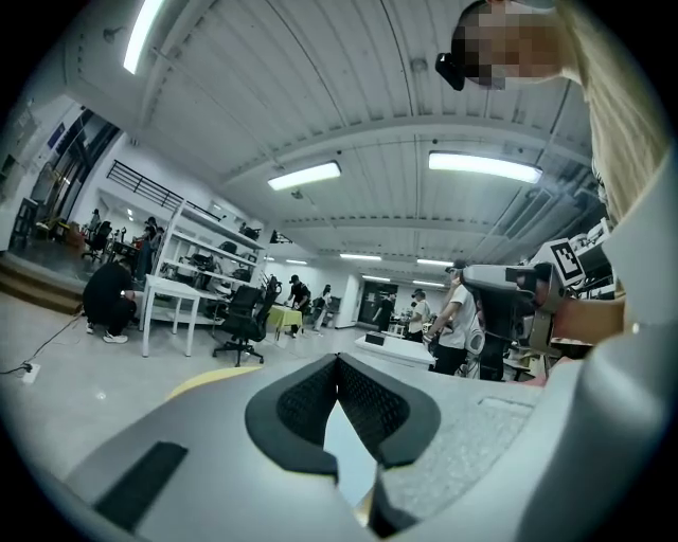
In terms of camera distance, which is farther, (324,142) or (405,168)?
(405,168)

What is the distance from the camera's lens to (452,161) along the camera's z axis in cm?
122.2

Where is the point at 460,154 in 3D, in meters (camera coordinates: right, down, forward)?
(1.175, -1.168, 1.123)

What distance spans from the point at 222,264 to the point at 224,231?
3.226 m

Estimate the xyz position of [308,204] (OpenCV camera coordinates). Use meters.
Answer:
(-0.672, -1.521, 3.336)

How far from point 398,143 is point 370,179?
770 millimetres

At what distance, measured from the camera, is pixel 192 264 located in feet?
7.183

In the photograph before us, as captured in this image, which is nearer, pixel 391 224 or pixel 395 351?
pixel 395 351

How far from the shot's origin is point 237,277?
119.96 inches

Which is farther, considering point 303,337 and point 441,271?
point 441,271

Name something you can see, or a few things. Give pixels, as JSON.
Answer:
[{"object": "folder", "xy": [344, 450]}, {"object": "table", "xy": [211, 378]}]

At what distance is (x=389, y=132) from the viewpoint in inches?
50.85

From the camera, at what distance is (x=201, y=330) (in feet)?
7.265

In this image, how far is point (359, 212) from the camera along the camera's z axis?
325.6 centimetres

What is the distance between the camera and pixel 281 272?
5997mm

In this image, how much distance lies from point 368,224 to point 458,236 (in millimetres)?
2085

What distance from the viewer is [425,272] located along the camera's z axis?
5.199 meters

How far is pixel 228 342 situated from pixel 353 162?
3.186 m
